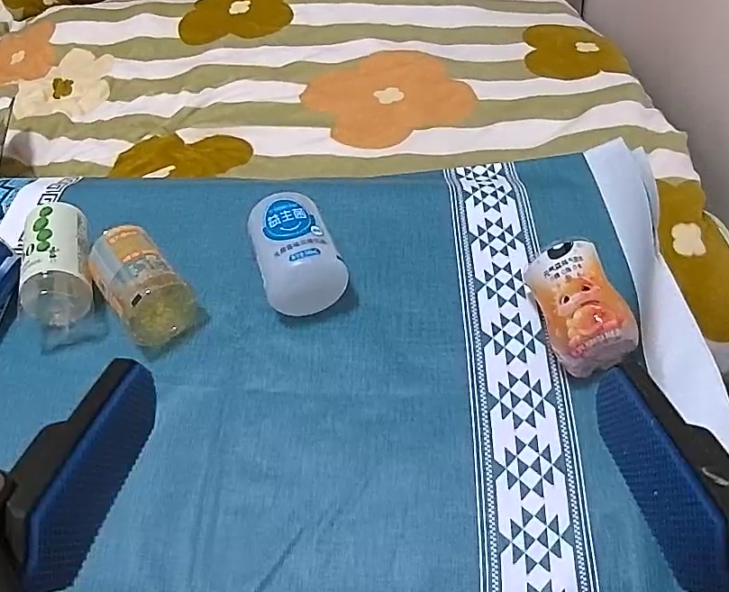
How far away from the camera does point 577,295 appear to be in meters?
0.35

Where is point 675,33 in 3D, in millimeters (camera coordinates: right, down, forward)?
(651, -520, 921)

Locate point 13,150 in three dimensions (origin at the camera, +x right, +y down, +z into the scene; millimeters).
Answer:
(-659, -247, 856)

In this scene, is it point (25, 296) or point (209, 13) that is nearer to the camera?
point (25, 296)

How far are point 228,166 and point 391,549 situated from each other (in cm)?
64.7

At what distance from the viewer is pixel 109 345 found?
15.89 inches

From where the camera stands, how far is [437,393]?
37.4 centimetres

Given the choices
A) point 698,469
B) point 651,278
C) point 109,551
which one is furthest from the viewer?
point 651,278

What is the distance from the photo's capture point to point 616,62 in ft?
2.96

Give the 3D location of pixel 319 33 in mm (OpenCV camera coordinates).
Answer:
(-92, -518, 1012)

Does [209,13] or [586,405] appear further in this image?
[209,13]

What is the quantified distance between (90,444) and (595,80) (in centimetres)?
99.1

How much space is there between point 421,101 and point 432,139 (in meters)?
0.10

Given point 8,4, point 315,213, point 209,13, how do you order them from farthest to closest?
1. point 8,4
2. point 209,13
3. point 315,213

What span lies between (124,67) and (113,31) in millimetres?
160

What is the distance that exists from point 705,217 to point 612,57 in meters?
0.48

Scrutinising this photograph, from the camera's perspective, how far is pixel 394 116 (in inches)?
33.81

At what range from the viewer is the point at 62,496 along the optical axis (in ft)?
0.24

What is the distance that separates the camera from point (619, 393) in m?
0.10

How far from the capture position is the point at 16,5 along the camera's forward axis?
121.3cm

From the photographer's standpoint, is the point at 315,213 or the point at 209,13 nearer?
the point at 315,213

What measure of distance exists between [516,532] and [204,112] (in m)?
0.83

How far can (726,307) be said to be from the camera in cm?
55.7
